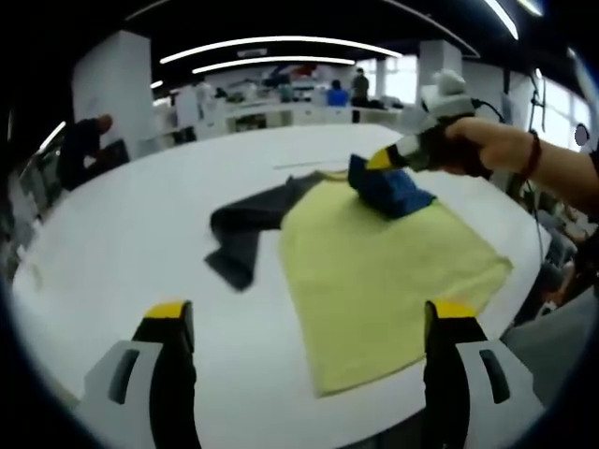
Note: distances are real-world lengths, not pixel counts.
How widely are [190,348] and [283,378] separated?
0.391 feet

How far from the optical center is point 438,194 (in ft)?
1.36

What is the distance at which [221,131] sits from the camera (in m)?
1.99

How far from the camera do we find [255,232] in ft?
1.00

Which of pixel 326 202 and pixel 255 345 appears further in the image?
pixel 326 202

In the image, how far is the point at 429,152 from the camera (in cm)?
20.5

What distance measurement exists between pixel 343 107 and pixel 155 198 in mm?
2503

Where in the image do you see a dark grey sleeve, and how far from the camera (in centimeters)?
(245,224), 30.9 centimeters

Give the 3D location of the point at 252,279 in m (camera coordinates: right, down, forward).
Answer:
(-0.069, 0.077, 0.239)

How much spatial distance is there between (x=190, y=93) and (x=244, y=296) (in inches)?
97.81

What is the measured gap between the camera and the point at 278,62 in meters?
4.57

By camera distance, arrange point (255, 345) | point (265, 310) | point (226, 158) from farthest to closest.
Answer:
1. point (226, 158)
2. point (265, 310)
3. point (255, 345)

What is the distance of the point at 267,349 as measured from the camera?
0.17 meters

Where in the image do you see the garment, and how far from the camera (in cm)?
(375, 267), 24.8 cm

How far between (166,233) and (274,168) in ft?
1.07

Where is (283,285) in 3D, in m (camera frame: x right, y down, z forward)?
(-0.029, 0.081, 0.233)

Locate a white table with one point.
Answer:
(130, 243)

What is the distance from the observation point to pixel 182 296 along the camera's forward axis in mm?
209

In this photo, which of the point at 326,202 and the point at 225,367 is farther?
the point at 326,202

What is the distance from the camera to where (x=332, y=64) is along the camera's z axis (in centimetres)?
478.1
